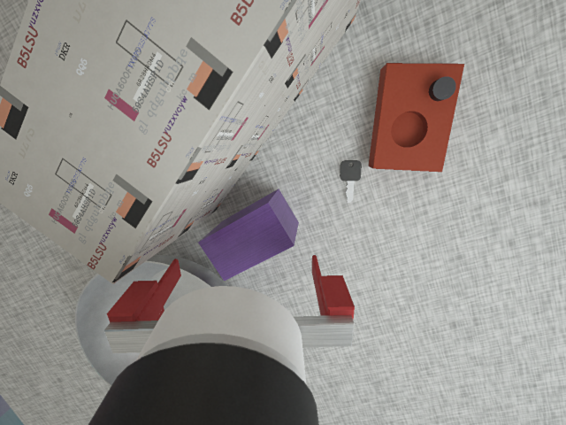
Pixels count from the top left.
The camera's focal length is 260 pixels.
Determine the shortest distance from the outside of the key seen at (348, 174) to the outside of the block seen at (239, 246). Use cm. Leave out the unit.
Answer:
5
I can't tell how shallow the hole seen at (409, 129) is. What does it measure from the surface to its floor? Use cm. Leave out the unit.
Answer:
1
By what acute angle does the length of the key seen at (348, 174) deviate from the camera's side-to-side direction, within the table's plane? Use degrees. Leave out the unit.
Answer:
89
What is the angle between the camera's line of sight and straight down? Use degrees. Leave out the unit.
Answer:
17
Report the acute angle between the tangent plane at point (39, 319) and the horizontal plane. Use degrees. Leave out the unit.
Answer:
0
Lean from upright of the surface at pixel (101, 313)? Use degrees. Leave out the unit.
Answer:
26
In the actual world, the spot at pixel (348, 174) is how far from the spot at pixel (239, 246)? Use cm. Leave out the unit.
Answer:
12
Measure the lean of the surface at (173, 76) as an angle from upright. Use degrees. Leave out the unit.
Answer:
90
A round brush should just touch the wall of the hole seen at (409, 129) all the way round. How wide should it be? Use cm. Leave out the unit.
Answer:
3
